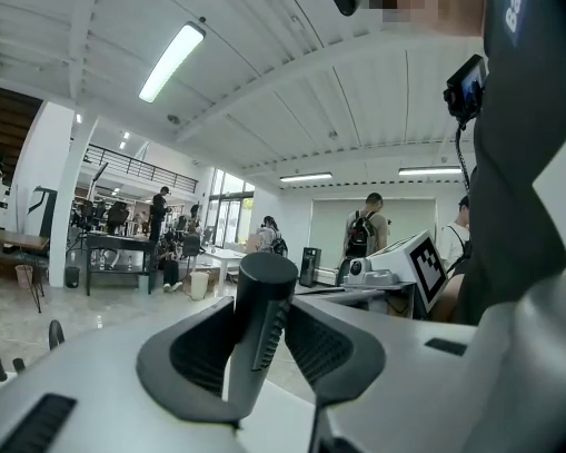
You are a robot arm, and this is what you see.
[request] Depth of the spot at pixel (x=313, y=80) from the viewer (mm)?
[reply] around 1472mm
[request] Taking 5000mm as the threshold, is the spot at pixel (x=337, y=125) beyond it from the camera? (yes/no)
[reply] no
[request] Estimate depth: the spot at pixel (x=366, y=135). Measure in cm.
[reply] around 232.7cm
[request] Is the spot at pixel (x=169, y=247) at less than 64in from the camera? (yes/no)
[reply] no
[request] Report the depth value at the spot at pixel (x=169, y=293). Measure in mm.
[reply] around 2384mm
